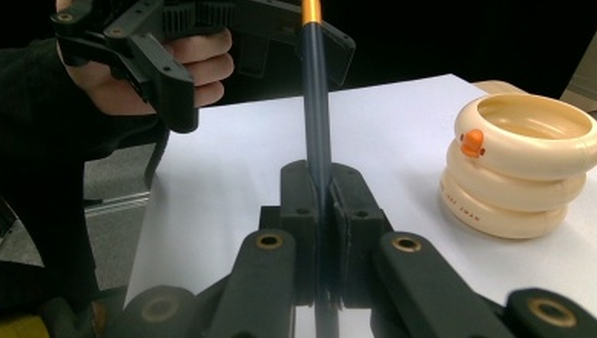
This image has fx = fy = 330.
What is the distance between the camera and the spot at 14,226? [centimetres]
141.3 cm
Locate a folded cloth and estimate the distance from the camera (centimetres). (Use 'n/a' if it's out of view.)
n/a
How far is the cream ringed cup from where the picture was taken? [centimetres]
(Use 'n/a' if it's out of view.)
24.5 cm
